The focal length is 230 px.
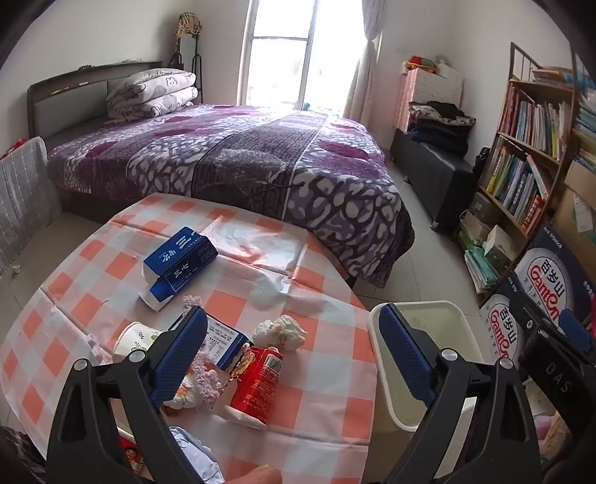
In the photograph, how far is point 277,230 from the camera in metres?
0.486

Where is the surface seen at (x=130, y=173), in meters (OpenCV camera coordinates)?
(-0.527, -0.235, 0.576)

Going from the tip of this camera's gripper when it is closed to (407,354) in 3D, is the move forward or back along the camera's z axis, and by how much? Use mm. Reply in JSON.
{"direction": "back", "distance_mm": 53}

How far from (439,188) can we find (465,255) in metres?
0.409

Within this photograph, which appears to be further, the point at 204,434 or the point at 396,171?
the point at 396,171

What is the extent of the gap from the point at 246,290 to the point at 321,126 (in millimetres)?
1062

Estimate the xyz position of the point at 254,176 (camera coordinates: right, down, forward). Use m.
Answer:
(-0.093, -0.168, 0.530)

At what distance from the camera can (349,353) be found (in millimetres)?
287

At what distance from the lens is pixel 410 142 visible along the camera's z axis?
5.067 ft

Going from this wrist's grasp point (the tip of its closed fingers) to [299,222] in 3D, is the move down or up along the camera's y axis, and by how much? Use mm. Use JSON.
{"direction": "up", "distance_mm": 91}

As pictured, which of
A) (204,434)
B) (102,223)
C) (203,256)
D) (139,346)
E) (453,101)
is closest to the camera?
(204,434)

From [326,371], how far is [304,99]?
2590 mm

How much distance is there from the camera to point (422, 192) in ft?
4.181

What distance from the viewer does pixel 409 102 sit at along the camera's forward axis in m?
1.433

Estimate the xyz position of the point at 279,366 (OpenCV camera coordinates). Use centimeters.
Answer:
(-1.5, 13.2, 22.8)

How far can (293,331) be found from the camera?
27.3 centimetres

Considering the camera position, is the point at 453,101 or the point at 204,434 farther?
the point at 453,101

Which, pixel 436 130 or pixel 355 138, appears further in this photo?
pixel 436 130

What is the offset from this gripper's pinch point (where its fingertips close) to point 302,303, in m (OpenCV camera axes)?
(0.014, 0.052, 0.211)

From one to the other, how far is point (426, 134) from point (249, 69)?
77.90 inches

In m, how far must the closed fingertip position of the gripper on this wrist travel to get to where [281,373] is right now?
0.178

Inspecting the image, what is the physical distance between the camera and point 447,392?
0.158ft

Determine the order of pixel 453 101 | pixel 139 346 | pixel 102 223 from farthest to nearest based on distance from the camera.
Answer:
pixel 453 101 → pixel 102 223 → pixel 139 346

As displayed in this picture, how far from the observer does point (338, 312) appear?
342 millimetres

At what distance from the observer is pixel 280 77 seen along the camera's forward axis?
2.045 meters

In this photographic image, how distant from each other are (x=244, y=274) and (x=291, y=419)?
23.2 cm

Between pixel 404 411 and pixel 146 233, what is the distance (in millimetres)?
707
